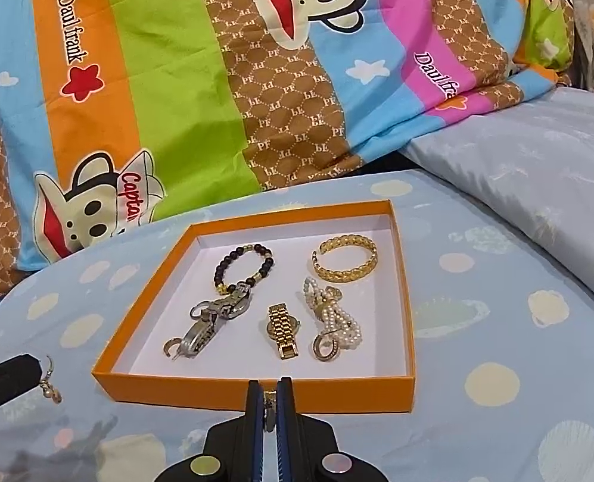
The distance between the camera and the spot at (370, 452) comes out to 6.4in.
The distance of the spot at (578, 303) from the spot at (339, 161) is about 13.7in.
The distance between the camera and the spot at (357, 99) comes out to 19.1in.
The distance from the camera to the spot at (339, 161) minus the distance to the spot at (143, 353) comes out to 9.1in.
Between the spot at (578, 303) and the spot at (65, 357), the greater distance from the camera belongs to the spot at (65, 357).
